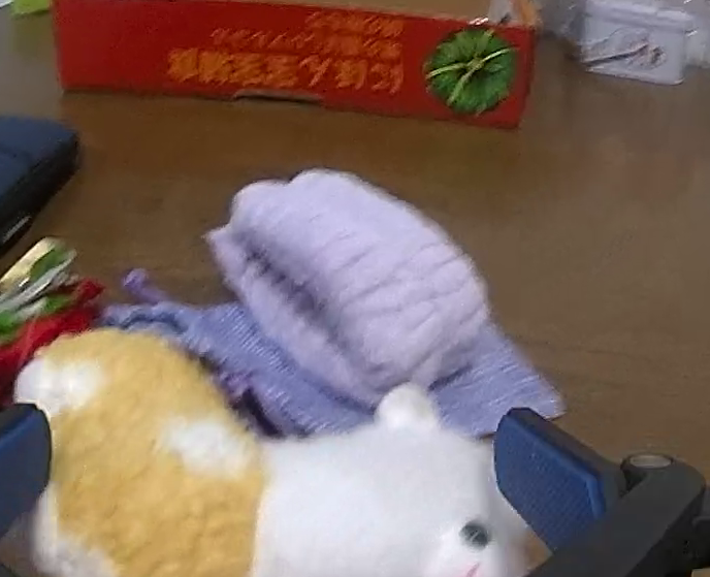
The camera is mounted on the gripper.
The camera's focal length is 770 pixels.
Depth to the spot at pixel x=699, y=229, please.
39.3 cm
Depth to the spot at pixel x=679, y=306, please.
32.8 cm
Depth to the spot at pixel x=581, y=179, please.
43.4 cm
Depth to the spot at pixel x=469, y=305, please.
24.1 cm
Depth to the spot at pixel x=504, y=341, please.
27.9 cm
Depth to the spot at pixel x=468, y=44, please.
46.3 cm
